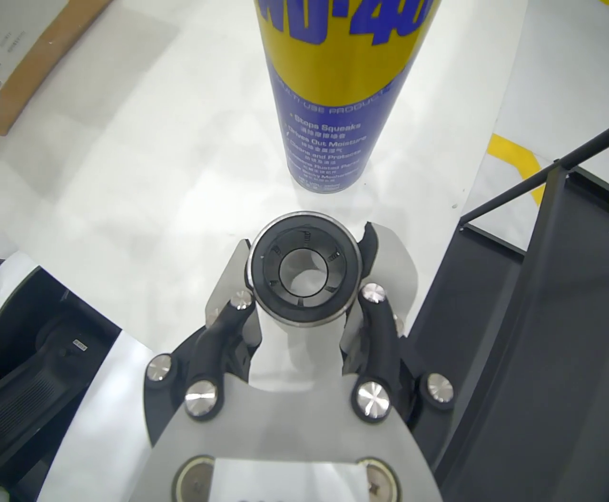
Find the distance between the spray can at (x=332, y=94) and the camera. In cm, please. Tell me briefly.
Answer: The distance between the lens and the spray can at (x=332, y=94) is 8.8 cm.
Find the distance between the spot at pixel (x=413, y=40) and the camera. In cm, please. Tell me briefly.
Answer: The distance between the lens and the spot at pixel (x=413, y=40) is 7.1 cm.
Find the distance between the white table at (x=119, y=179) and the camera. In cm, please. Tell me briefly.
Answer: The distance between the lens and the white table at (x=119, y=179) is 20.7 cm.
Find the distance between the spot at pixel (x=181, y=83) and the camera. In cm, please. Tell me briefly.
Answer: The distance between the lens and the spot at pixel (x=181, y=83) is 21.6 cm.
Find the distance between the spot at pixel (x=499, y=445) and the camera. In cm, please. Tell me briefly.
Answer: The distance between the lens and the spot at pixel (x=499, y=445) is 28.3 cm.
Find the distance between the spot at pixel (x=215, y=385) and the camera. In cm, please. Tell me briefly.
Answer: The distance between the lens and the spot at pixel (x=215, y=385) is 6.0 cm.
